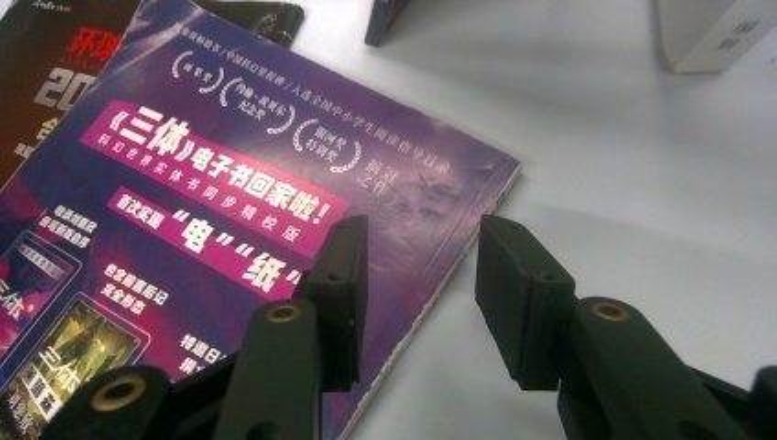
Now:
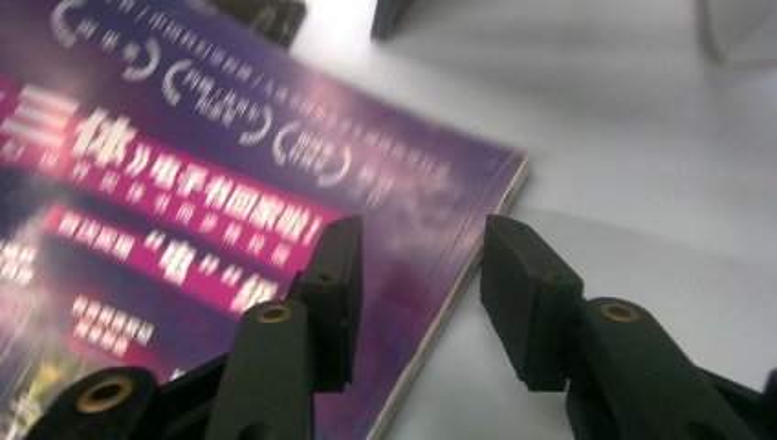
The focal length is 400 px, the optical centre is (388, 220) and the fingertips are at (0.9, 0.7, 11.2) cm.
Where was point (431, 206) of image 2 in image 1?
[431, 198]
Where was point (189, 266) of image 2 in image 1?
[208, 237]
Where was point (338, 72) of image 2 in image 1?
[345, 75]
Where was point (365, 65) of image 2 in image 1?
[362, 67]
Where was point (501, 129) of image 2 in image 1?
[495, 131]
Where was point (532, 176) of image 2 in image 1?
[522, 177]
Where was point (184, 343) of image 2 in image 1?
[196, 307]
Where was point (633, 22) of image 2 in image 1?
[598, 36]
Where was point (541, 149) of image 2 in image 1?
[529, 153]
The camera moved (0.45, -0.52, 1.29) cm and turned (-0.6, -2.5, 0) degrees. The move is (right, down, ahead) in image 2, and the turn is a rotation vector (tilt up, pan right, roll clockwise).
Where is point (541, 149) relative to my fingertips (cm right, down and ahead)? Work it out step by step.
Same point in image 1: (529, 153)
Lens distortion: small, but the shift is too small to rely on once the turn is undone
Depth by eye ≈ 12.0 cm
Right of the camera = (x - centre x) × depth / focal length = (541 - 388) × 12.0 / 400 = 4.6 cm
Down from the camera = (y - centre y) × depth / focal length = (149 - 220) × 12.0 / 400 = -2.1 cm
From the fingertips = (right, down, depth) - fingertips = (4.6, -2.1, 12.0) - (0.9, 0.7, 11.2) = (3.7, -2.8, 0.8) cm
Between the fingers? no
